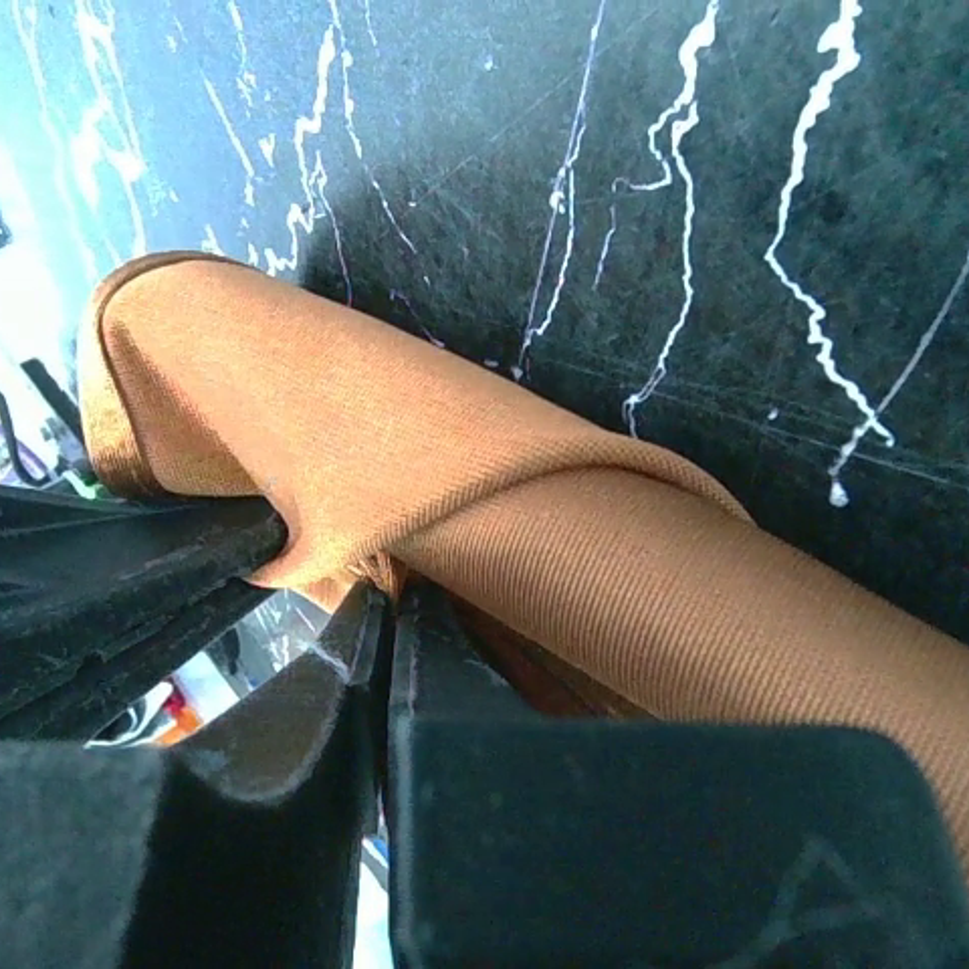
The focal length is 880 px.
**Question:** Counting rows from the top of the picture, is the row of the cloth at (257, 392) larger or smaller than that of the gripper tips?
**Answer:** smaller

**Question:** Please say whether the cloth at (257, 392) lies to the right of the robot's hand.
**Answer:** no

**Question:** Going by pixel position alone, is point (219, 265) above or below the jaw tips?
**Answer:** above

